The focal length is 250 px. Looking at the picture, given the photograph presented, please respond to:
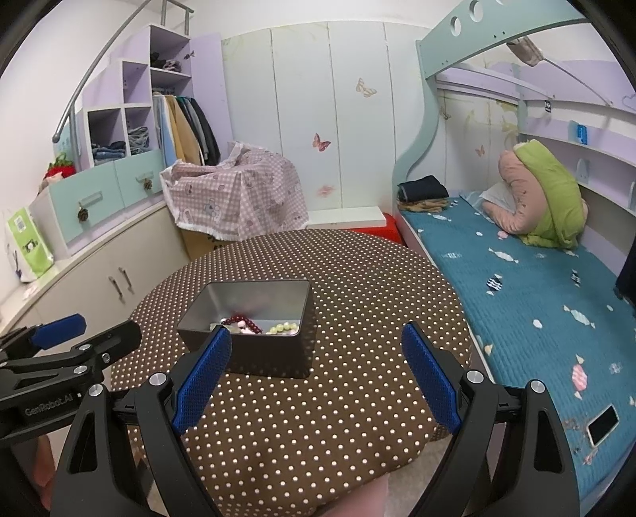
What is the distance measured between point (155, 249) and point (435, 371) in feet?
4.037

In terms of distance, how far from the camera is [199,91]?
133.0 centimetres

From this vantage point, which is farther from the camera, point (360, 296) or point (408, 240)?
point (408, 240)

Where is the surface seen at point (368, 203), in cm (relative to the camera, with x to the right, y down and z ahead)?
(41.6, -46.5, 179.5)

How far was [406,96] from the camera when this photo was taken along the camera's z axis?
4.403ft

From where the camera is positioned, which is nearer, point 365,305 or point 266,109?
point 365,305

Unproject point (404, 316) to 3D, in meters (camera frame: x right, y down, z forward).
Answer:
(0.123, 0.070, 0.313)

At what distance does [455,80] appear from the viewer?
1159 mm

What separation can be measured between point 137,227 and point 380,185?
1586 millimetres

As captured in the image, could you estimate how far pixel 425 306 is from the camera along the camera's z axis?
321 mm

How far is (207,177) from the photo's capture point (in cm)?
103.4

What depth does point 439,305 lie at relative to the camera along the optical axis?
31.7cm

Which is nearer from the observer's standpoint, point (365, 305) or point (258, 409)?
point (258, 409)

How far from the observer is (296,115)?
1.502 m

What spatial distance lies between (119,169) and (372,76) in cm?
164.4

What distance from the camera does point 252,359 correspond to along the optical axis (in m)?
0.240

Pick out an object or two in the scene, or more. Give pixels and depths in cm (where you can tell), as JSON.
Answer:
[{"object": "tin", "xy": [270, 358], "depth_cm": 23.5}, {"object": "phone", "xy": [604, 426]}, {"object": "blue cover", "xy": [537, 310]}]

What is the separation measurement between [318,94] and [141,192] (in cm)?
129.3
